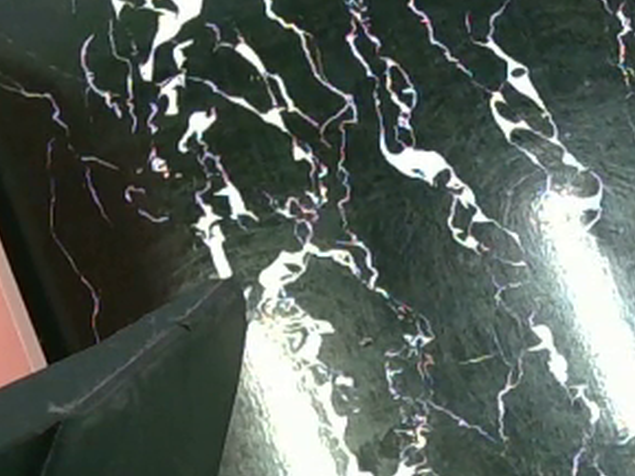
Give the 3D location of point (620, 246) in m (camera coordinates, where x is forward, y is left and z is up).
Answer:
(0.388, -0.142, -0.005)

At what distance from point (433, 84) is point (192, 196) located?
0.403 ft

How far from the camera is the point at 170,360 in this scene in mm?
115

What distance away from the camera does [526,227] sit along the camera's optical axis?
39.2 cm

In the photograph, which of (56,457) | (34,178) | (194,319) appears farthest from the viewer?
(34,178)

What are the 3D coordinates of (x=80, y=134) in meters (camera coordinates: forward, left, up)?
(0.410, 0.107, 0.048)

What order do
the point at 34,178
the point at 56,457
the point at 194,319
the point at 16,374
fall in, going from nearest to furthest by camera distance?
the point at 56,457 → the point at 194,319 → the point at 16,374 → the point at 34,178

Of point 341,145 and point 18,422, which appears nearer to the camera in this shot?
point 18,422

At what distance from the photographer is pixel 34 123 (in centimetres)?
41.2

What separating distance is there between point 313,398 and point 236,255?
0.242 feet

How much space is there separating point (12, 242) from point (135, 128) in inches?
2.95

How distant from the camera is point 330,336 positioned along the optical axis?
1.308 feet

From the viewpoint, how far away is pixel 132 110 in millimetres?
409

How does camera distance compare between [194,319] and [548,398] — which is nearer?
[194,319]

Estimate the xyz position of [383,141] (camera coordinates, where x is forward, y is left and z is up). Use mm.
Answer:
(399, -31, 45)

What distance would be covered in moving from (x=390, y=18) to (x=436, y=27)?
0.02m

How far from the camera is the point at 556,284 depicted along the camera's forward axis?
390mm

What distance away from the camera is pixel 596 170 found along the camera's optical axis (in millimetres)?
390

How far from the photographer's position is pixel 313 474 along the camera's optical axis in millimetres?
397

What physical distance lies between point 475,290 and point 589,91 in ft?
0.36

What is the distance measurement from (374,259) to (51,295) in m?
0.15

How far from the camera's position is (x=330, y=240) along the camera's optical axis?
400 millimetres

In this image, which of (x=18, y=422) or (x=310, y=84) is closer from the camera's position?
(x=18, y=422)
